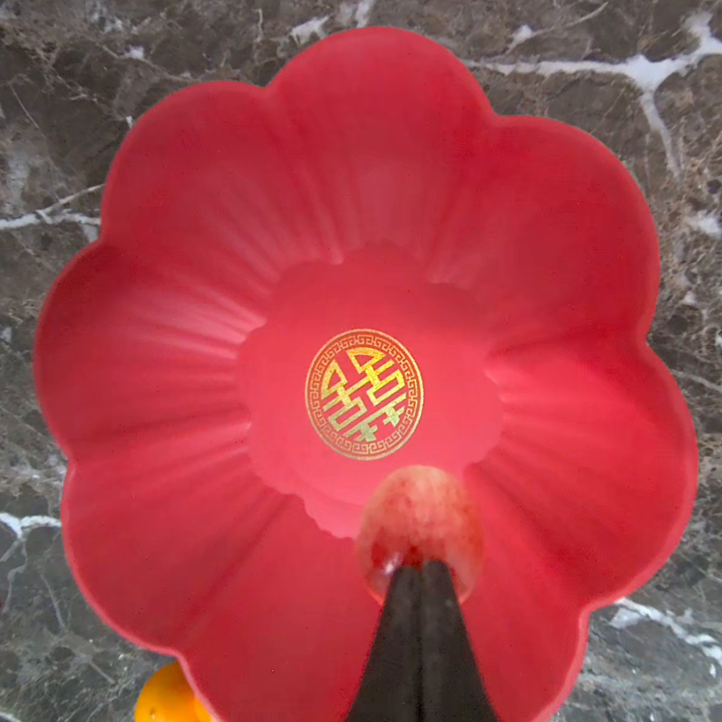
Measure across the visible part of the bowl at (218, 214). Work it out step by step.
Actual span ≈ 23.1 cm
Opposite edges: (60, 448), (646, 339)
Span in the image = sqrt((646 - 60)^2 + (448 - 339)^2) = 596 px
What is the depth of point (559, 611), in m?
0.144
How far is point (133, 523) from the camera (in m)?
0.181
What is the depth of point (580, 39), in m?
0.184
